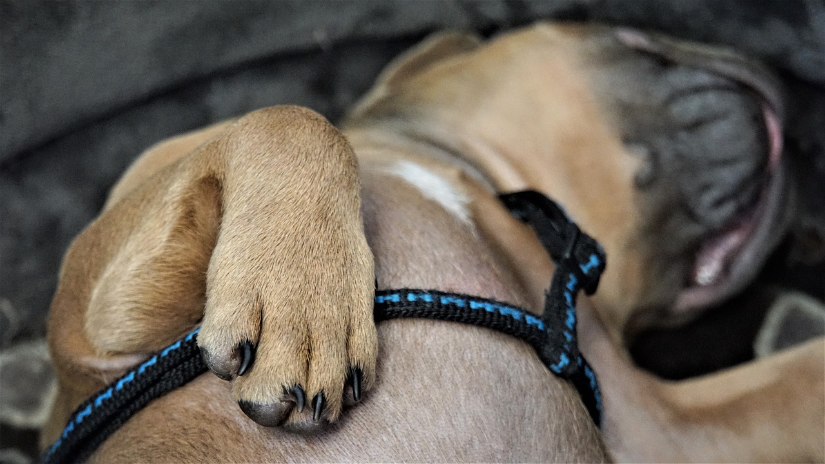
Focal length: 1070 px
When you look at this picture and think about how far things are from the camera, which would you say is nearer, the point at [593, 103] or the black harness?
(a) the point at [593, 103]
(b) the black harness

b

From this vantage point, how far off is the point at [254, 264]?
(a) 17.8 centimetres
(b) 28.9 centimetres

b

Can you tell if the point at [329, 347] is more than 20 centimetres away from the camera?
(a) Yes
(b) No

a

